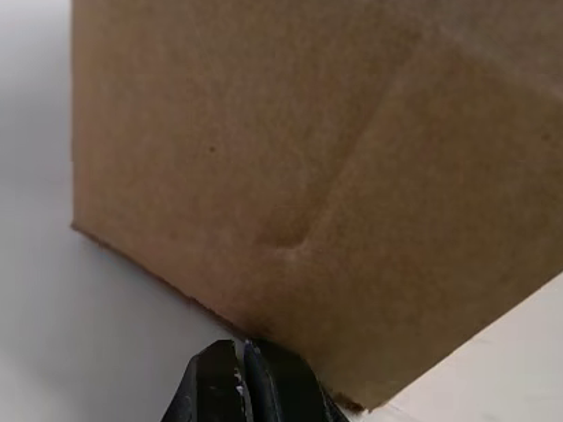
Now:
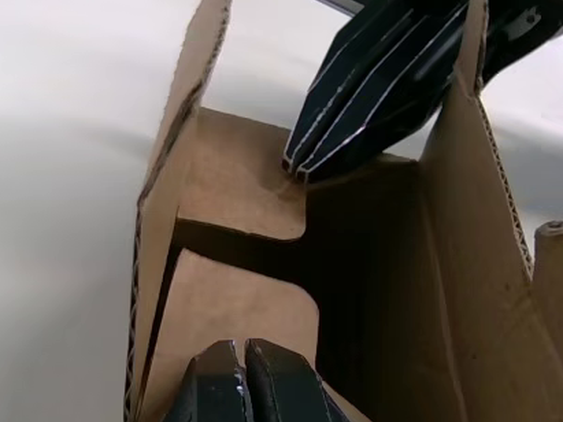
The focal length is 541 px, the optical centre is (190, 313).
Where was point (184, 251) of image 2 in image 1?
moved
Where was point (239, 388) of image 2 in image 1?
on the gripper
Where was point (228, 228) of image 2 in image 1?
moved
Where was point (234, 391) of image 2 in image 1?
on the gripper
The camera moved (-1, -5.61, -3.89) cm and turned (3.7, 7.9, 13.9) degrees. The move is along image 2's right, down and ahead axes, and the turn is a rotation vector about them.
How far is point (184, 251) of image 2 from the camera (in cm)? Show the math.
Same point in image 1: it moved, so can't triangulate
Depth by eye ≈ 11.4 cm
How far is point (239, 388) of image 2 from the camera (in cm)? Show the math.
Same point in image 1: it moves with the camera, so can't triangulate
Depth by eye ≈ 7.5 cm
